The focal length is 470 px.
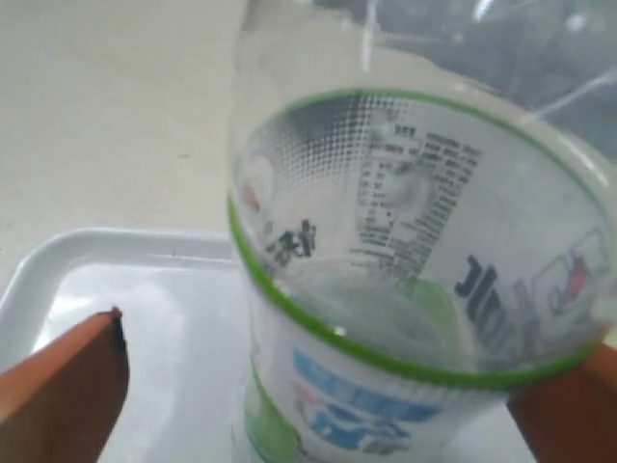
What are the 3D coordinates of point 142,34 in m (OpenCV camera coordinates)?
(-0.141, -0.152, 0.410)

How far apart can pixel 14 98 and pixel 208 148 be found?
14.4 centimetres

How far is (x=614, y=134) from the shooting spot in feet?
1.133

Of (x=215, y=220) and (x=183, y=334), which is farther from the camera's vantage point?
(x=215, y=220)

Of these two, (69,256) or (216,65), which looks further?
(216,65)

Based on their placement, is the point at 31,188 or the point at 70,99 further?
the point at 70,99

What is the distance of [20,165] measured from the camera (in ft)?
0.952

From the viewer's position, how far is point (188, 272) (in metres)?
0.245

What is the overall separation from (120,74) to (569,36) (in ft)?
1.109

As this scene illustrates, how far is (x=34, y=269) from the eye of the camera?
0.767 ft

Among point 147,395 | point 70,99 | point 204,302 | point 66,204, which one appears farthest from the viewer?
point 70,99

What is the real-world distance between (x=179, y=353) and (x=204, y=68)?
244 millimetres

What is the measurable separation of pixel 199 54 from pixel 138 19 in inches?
3.15

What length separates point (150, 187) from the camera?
0.286 metres

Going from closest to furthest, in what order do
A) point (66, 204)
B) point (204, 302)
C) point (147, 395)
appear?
point (147, 395) → point (204, 302) → point (66, 204)

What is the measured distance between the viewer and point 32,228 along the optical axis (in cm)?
25.7

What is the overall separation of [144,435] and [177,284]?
0.235 ft

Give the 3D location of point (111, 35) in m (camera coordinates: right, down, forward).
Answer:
(-0.165, -0.149, 0.405)

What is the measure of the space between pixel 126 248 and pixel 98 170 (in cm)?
7.5

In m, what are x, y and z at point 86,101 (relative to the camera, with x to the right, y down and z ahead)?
(-0.156, -0.078, 0.339)

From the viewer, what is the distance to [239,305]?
0.235 metres

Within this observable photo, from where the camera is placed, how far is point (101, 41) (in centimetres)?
39.6

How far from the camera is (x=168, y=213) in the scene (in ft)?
0.893
